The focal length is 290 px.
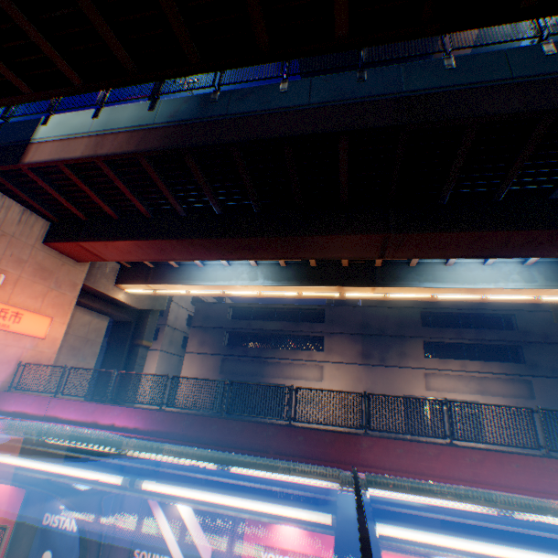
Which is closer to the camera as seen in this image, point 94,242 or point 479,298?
point 94,242

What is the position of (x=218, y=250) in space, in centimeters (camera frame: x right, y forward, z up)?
(-276, 1328, 131)

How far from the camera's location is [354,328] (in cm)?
3074

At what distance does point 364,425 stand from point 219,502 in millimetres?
7542

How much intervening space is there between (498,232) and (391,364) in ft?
70.4

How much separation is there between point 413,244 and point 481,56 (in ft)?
19.5

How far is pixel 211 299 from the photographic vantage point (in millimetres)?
46811

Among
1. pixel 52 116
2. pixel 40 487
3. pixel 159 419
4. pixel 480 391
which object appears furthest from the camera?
pixel 480 391

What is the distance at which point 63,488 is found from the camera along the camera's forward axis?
24.5 ft

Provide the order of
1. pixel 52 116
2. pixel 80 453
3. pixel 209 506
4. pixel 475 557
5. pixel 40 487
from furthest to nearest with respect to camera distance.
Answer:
pixel 52 116, pixel 40 487, pixel 80 453, pixel 209 506, pixel 475 557

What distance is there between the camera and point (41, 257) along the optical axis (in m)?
14.3

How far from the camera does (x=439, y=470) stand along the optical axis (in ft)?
27.6

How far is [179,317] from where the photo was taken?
124ft

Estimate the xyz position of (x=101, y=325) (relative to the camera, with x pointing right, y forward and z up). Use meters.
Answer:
(-12.97, 21.54, -3.38)

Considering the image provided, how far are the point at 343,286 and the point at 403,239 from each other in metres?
5.54

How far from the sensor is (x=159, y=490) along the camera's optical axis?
3.22m

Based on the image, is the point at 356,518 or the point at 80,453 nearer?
the point at 356,518

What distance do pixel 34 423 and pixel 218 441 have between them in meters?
5.29

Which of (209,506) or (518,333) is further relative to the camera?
(518,333)

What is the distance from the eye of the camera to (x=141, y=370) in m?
22.8

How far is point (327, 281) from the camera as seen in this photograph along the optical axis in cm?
1634

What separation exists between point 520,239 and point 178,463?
12.5 meters

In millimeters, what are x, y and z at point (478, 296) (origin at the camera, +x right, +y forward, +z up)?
(10477, 15306, -927)
